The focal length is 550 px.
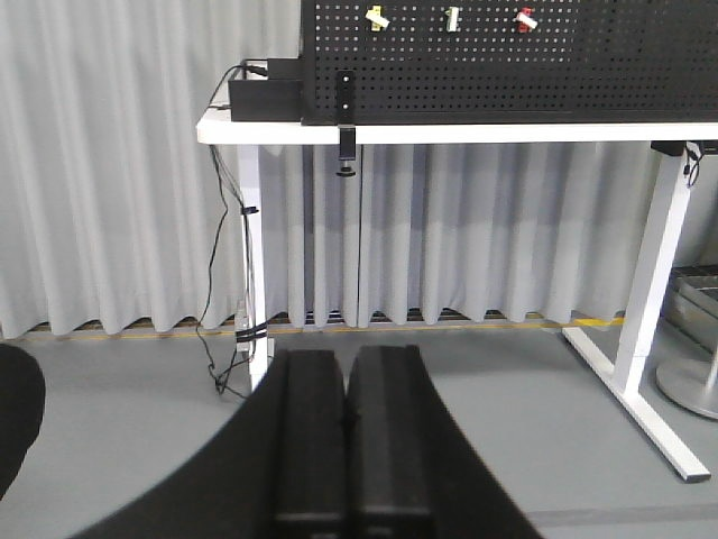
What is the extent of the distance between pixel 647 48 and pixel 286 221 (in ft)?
3.595

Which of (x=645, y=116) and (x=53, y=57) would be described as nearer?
(x=645, y=116)

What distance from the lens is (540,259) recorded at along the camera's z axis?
1.913m

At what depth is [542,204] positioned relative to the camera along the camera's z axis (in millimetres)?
1833

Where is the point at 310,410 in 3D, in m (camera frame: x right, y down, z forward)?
(-0.006, 0.028, 0.094)

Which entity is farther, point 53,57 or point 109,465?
point 53,57

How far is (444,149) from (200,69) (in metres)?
0.752

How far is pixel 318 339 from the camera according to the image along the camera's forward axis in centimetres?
186.7

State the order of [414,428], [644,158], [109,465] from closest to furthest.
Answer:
[414,428], [109,465], [644,158]

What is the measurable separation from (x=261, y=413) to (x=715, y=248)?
8.271ft

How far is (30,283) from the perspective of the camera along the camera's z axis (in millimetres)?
1799

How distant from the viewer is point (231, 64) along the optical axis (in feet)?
5.174

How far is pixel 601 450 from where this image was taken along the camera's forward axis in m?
1.423

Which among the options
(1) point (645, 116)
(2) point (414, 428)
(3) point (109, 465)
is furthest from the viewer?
(3) point (109, 465)

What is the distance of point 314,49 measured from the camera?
3.015 feet

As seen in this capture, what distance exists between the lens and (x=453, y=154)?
1722 millimetres

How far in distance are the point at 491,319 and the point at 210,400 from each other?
1.006 m

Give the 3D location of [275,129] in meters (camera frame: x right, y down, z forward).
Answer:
(-0.120, -0.198, 0.950)

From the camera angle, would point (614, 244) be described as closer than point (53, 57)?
No

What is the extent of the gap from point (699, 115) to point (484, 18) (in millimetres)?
459

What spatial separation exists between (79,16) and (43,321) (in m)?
0.986

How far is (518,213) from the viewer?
5.974 ft

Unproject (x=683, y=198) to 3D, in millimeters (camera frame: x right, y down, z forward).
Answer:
(822, -115, 1355)
